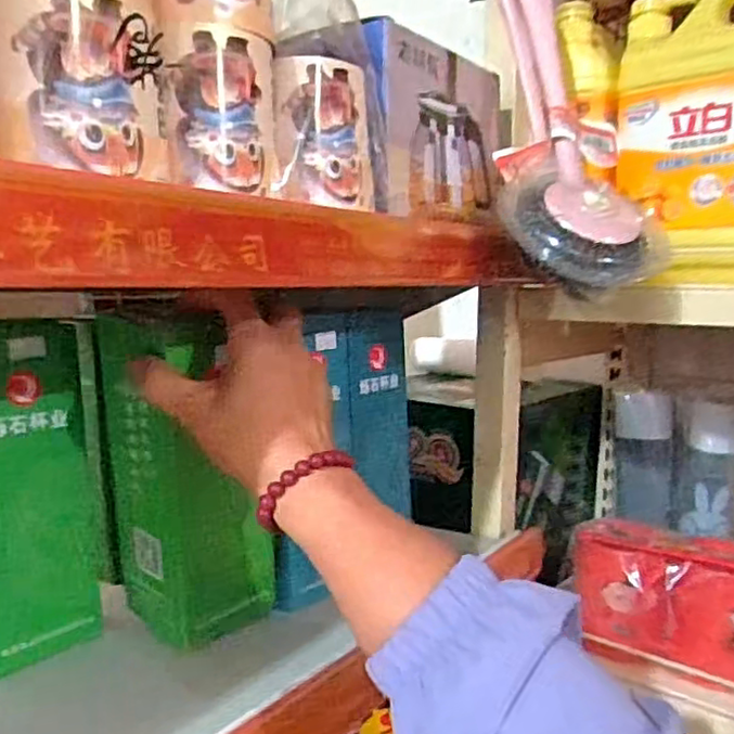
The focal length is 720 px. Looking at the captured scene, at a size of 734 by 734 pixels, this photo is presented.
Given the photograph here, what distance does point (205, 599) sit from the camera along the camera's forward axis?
1.470ft

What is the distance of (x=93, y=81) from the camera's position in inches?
10.93

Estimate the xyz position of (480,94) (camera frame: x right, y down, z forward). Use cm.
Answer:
(8.7, -20.8, 55.4)

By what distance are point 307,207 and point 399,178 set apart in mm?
124

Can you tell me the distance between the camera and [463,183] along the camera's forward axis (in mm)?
528

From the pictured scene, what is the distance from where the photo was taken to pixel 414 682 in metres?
0.29

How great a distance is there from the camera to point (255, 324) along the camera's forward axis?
384 millimetres

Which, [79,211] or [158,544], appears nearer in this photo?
[79,211]

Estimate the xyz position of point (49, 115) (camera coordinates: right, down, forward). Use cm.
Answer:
(-11.7, -9.2, 27.1)

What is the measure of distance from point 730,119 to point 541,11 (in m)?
0.17

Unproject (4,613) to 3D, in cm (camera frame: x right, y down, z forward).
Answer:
(-21.5, 14.6, 42.5)

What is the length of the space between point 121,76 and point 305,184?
0.11 metres

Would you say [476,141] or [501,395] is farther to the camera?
[501,395]

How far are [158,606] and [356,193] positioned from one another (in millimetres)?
287

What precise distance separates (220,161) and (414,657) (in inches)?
9.18

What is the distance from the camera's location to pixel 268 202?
0.33m

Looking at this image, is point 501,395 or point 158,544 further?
point 501,395

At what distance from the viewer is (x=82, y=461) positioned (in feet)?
1.51

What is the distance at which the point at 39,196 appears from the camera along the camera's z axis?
0.24 meters

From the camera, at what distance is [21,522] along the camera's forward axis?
1.421 ft

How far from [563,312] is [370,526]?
0.33 m

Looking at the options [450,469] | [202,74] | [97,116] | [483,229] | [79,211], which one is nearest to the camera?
[79,211]

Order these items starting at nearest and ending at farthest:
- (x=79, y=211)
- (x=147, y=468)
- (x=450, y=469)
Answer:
1. (x=79, y=211)
2. (x=147, y=468)
3. (x=450, y=469)
